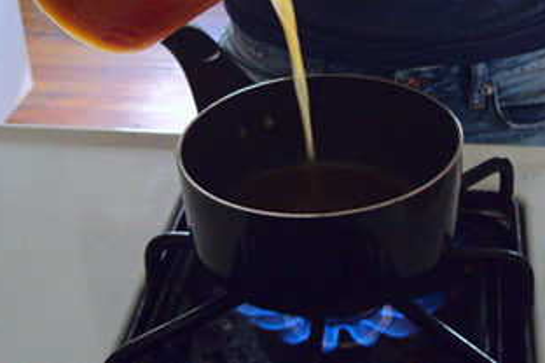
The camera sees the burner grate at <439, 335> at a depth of 0.67 metres.
